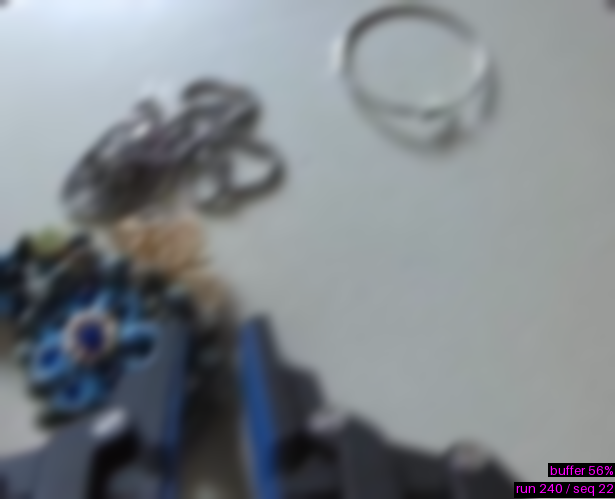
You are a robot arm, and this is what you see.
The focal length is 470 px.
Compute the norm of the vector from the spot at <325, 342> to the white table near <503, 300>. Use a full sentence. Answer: Taking depth into account, the spot at <325, 342> and the white table near <503, 300> are 5.1 centimeters apart.
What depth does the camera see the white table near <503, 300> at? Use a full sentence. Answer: The white table near <503, 300> lies at roughly 12.0 centimeters from the camera.
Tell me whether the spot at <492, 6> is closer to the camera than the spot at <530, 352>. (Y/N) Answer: N.
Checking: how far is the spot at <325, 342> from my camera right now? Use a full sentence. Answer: The spot at <325, 342> sits 12.4 centimeters from the camera.
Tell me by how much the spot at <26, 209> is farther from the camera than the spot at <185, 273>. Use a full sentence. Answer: Along the optical axis, the spot at <26, 209> is offset behind the spot at <185, 273> by 2.0 centimeters.
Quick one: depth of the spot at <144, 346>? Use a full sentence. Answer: The distance between the camera and the spot at <144, 346> comes out to 11.2 centimeters.
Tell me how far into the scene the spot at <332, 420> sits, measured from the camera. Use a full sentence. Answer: The spot at <332, 420> sits 8.1 centimeters from the camera.
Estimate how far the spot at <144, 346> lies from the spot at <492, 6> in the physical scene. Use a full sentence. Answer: The Euclidean distance from the spot at <492, 6> to the spot at <144, 346> measures 16.2 centimeters.
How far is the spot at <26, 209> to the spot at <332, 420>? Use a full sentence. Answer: Measured in 3D, the distance from the spot at <26, 209> to the spot at <332, 420> is 13.2 centimeters.
